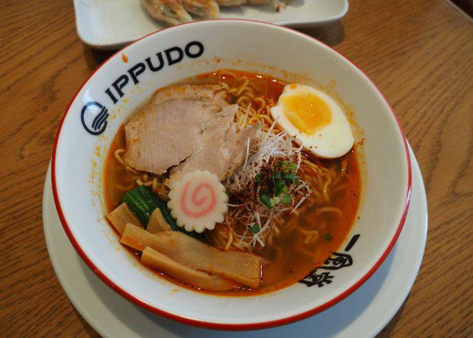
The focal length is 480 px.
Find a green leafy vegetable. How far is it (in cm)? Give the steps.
Position in the image: (148, 205)
Edges: (126, 192), (202, 239)
Apparent size = sqrt((202 - 126)**2 + (239 - 192)**2) = 89 px
True size ~ 5.7 cm
Distance from the camera = focal length * true size / apparent size = 480 * 5.7 / 89 = 30.7 cm
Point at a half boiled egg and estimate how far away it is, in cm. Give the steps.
Position in the image: (313, 121)
Edges: (282, 93), (349, 150)
Apparent size = sqrt((349 - 282)**2 + (150 - 93)**2) = 88 px
True size ~ 6.3 cm
Distance from the camera = focal length * true size / apparent size = 480 * 6.3 / 88 = 34.4 cm
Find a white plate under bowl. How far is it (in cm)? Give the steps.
Position in the image: (326, 322)
Edges: (64, 290), (413, 282)
Apparent size = sqrt((413 - 64)**2 + (290 - 282)**2) = 349 px
True size ~ 19.7 cm
Distance from the camera = focal length * true size / apparent size = 480 * 19.7 / 349 = 27.1 cm
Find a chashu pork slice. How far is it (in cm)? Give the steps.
Position in the image: (176, 125)
Edges: (125, 159), (225, 94)
Apparent size = sqrt((225 - 125)**2 + (159 - 94)**2) = 119 px
True size ~ 8.4 cm
Distance from the camera = focal length * true size / apparent size = 480 * 8.4 / 119 = 33.9 cm
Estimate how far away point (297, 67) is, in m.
0.348
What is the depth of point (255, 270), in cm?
29.2
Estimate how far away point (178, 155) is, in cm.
33.2
